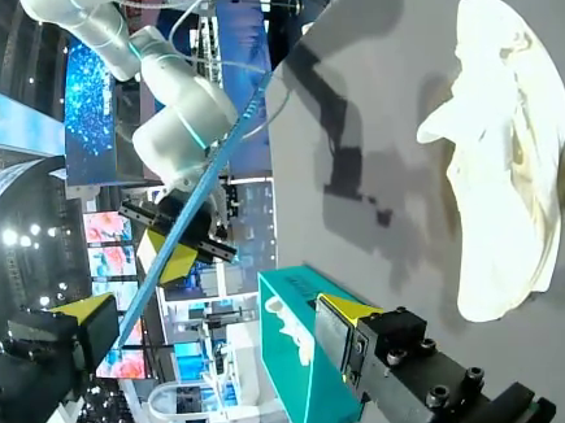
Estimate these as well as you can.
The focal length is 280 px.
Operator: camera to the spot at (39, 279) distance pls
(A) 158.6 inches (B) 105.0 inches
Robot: A
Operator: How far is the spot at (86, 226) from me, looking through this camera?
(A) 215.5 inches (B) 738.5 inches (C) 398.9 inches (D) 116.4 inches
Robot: A
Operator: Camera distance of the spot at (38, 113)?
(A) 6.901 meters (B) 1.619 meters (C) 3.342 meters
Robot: C
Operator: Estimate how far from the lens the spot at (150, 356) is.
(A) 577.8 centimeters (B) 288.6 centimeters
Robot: A
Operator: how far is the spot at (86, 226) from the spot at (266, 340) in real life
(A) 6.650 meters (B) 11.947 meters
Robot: A
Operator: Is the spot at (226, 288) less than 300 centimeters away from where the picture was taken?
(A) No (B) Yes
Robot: A
